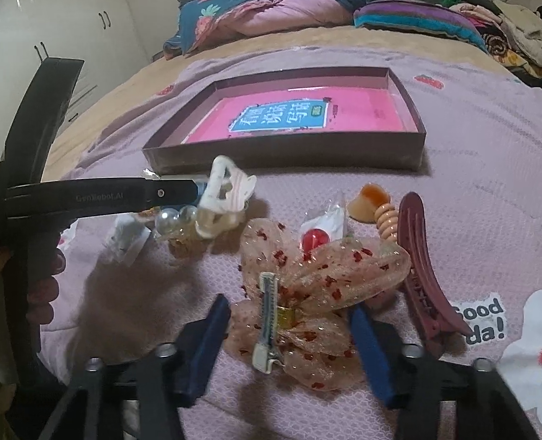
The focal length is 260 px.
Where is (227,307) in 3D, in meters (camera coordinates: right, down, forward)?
(-0.020, 0.039, 0.109)

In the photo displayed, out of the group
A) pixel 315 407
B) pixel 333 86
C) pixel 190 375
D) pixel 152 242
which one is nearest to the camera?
pixel 190 375

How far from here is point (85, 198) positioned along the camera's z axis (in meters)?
0.105

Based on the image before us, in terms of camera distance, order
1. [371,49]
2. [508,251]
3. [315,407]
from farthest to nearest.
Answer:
[371,49]
[508,251]
[315,407]

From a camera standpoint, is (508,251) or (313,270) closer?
(313,270)

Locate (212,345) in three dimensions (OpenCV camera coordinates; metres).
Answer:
(-0.023, 0.046, 0.085)

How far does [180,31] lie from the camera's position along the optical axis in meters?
1.081

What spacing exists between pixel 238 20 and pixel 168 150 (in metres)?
1.177

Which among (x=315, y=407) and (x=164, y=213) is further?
(x=164, y=213)

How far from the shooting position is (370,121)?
10.84 inches

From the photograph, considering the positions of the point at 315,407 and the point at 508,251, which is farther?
the point at 508,251

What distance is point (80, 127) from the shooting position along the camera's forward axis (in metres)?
0.783

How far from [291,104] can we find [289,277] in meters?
0.298

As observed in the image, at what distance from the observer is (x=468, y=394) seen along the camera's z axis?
4.7 cm

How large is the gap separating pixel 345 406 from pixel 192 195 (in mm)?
177

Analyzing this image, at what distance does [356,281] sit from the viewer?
10.6 cm

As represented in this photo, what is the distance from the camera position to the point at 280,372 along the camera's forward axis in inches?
4.99

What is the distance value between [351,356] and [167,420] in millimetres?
85

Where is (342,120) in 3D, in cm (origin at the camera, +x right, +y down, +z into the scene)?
(8.4, -12.1, 28.6)

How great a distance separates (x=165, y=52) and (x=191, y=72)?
1.060 metres

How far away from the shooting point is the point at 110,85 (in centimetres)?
190.7

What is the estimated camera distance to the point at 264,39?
945 millimetres

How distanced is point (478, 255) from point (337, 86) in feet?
1.099
